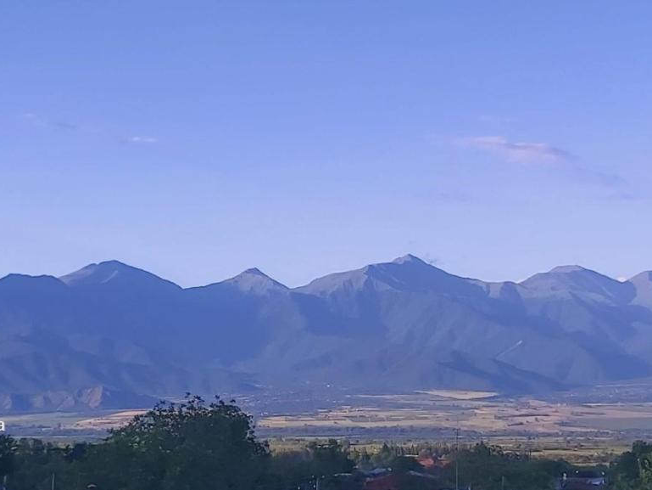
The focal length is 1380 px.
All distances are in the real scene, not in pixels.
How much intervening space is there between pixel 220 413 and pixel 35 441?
27.8 metres

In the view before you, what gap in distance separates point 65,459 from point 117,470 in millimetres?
19872

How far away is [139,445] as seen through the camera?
37.3 metres

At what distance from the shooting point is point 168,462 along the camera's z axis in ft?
120

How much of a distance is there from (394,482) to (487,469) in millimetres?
6770

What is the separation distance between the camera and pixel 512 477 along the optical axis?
63.4m

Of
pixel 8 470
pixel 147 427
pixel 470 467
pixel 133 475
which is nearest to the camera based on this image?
pixel 133 475

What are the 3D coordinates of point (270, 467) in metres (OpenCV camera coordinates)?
(-2.30, 9.27, 57.66)

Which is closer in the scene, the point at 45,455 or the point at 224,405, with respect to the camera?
the point at 224,405

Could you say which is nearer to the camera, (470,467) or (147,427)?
(147,427)

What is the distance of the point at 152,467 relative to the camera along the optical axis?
36.5m

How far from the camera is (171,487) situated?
36.0 m

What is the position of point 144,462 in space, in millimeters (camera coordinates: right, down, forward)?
(-4785, 5725, 36409)

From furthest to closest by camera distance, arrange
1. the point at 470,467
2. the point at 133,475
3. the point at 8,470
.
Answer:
1. the point at 470,467
2. the point at 8,470
3. the point at 133,475

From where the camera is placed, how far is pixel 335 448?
71.8 metres

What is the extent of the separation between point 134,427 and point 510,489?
70.7 ft

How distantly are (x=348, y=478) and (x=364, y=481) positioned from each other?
3.17ft

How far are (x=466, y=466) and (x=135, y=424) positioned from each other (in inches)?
1060

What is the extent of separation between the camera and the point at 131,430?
4246 cm

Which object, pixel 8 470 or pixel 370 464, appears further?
pixel 370 464

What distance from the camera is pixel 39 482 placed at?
1940 inches

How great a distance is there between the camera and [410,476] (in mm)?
63275

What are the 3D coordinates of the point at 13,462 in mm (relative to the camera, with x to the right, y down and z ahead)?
(-12134, 8443, 53625)
